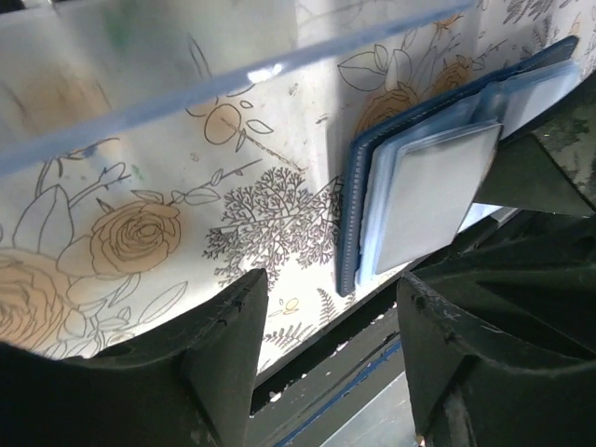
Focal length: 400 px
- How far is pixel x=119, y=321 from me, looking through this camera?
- 13.8 cm from the camera.
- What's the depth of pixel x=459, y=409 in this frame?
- Its depth is about 7.3 cm.
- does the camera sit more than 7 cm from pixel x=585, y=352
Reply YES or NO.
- YES
